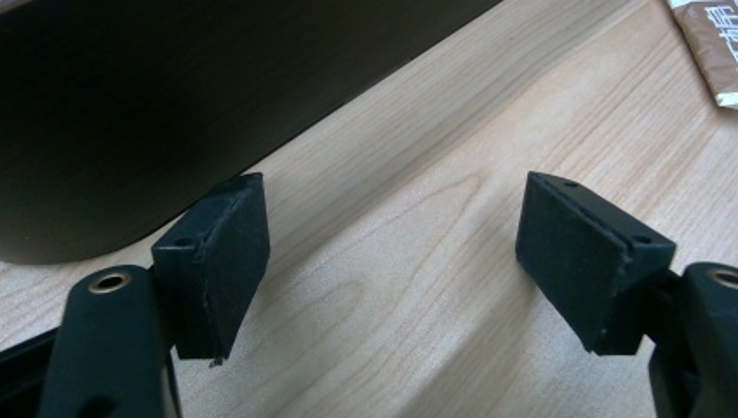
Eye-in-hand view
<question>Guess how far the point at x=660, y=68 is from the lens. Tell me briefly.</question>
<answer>Relative to the camera, the point at x=660, y=68 sits at a depth of 13.4 cm.</answer>
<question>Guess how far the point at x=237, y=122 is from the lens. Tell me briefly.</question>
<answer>Relative to the camera, the point at x=237, y=122 sits at a depth of 9.6 cm.</answer>
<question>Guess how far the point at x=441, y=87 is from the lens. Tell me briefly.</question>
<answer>Relative to the camera, the point at x=441, y=87 sits at a depth of 12.8 cm.</answer>
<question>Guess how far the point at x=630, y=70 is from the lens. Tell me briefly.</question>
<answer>Relative to the camera, the point at x=630, y=70 sits at a depth of 13.3 cm.</answer>
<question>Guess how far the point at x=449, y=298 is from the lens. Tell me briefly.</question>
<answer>Relative to the camera, the point at x=449, y=298 sits at a depth of 9.8 cm.</answer>
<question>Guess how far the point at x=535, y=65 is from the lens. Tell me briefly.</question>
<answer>Relative to the camera, the point at x=535, y=65 sits at a depth of 13.3 cm.</answer>
